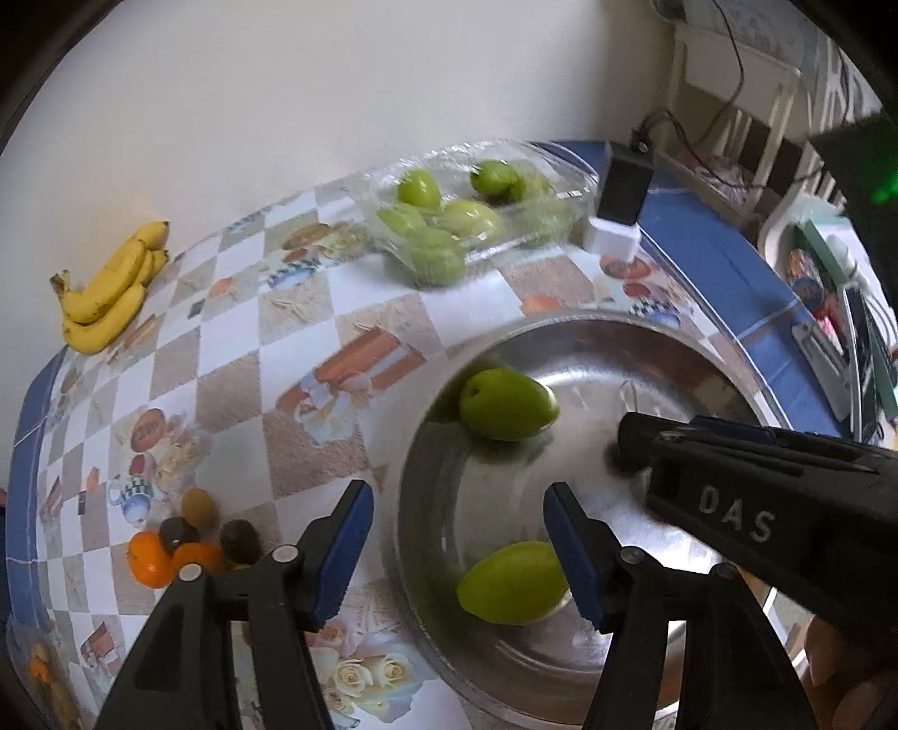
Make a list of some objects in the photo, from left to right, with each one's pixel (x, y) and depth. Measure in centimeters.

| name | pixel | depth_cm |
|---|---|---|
| brown round fruit | [198, 509] | 16.0 |
| orange fruit | [210, 556] | 14.2 |
| dark round fruit | [239, 541] | 15.1 |
| green fruit | [403, 219] | 24.0 |
| green fruit | [418, 188] | 25.8 |
| clear plastic bag | [443, 246] | 22.1 |
| metal bowl | [461, 497] | 17.7 |
| green fruit | [464, 218] | 23.9 |
| green fruit | [493, 179] | 28.1 |
| green fruit | [500, 404] | 16.5 |
| green fruit | [521, 583] | 12.7 |
| green fruit | [532, 185] | 25.3 |

